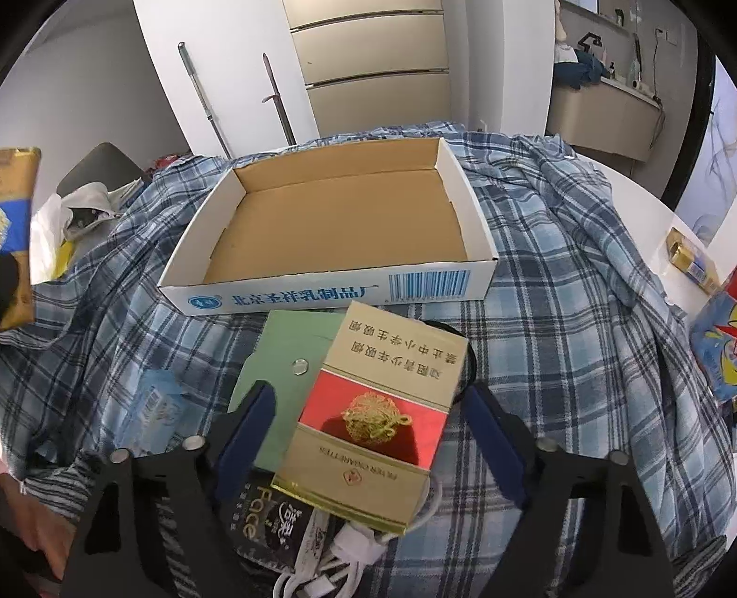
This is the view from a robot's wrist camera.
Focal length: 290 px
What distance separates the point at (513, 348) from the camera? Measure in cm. About 16.3 centimeters
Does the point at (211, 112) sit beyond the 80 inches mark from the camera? No
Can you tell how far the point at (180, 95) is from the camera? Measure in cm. About 108.3 centimeters
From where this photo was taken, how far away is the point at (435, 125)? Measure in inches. About 15.0 inches
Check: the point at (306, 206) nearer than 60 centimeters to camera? Yes
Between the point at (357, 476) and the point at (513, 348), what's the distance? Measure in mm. About 124 millimeters
